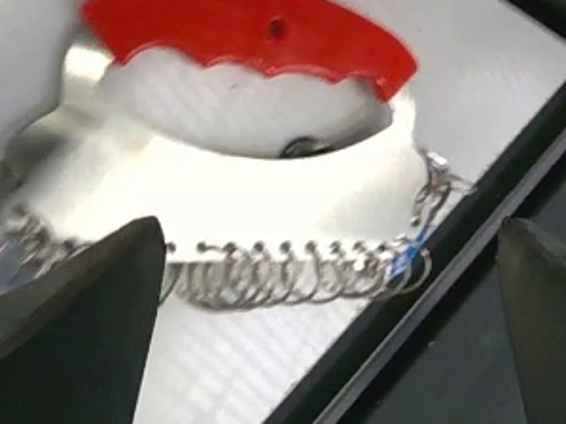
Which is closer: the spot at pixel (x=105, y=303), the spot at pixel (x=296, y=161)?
spot at pixel (x=105, y=303)
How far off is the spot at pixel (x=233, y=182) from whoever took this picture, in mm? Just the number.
241
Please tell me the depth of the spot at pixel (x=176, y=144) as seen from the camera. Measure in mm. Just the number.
226
